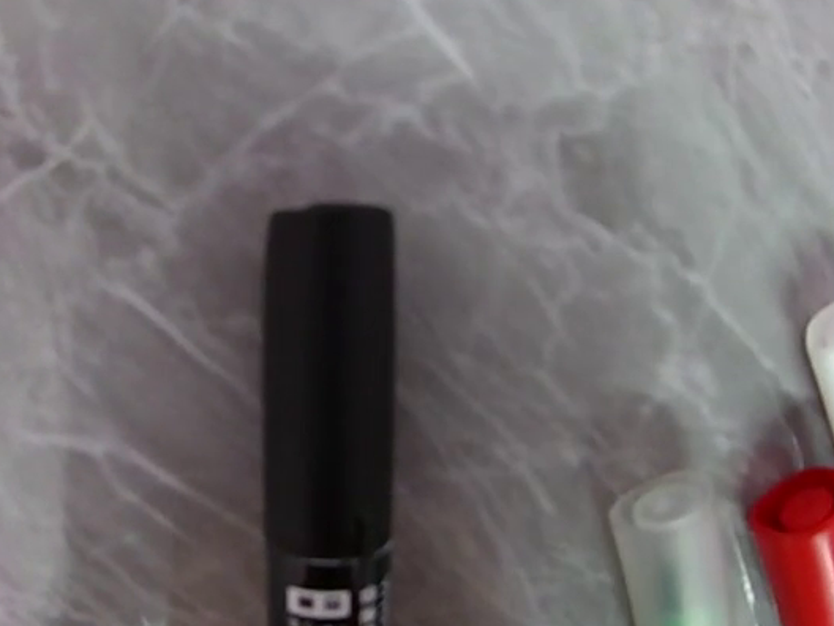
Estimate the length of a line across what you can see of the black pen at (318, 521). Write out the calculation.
Physical span ≈ 1.4 cm
Opposite edges: (266, 521), (390, 521)
Apparent span = 390 − 266 = 124 px
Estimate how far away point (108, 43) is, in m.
0.075
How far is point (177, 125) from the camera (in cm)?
7.7
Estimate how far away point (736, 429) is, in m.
0.083
